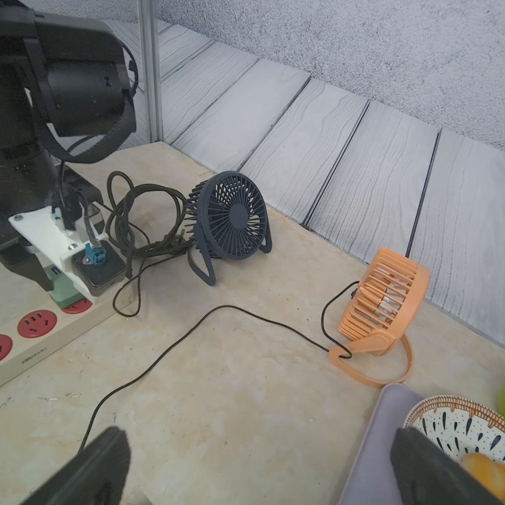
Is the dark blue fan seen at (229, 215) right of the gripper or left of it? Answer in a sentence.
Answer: Relative to the end effector, the dark blue fan seen at (229, 215) falls on the left.
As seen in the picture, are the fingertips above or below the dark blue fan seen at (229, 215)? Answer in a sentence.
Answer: In the picture, the fingertips are below the dark blue fan seen at (229, 215).
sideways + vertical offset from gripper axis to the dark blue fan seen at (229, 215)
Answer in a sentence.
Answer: It's 5.3 centimetres to the left and 3.4 centimetres down in the gripper's frame.
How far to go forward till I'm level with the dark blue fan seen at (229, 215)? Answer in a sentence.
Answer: For the fingertips to be even with the dark blue fan seen at (229, 215), the arm must advance 34.8 centimetres.
